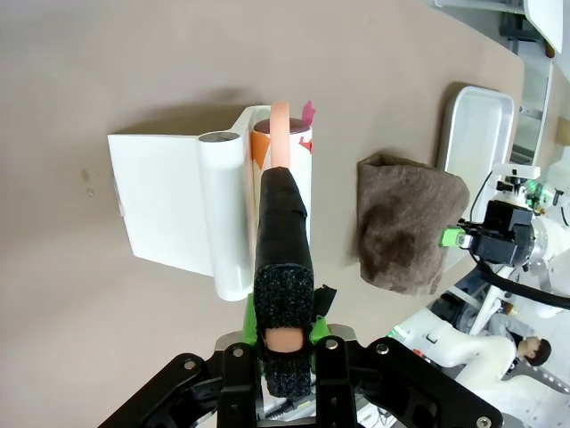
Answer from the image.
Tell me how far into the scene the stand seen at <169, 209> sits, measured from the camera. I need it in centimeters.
About 21.0 centimeters.
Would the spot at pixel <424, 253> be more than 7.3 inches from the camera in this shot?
Yes.
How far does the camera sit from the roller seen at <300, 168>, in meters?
About 0.212 meters.
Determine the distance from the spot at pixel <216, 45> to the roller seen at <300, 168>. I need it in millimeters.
About 119 millimeters.
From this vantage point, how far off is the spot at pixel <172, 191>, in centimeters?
About 20.1 centimeters.
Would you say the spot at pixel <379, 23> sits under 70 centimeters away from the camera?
Yes.
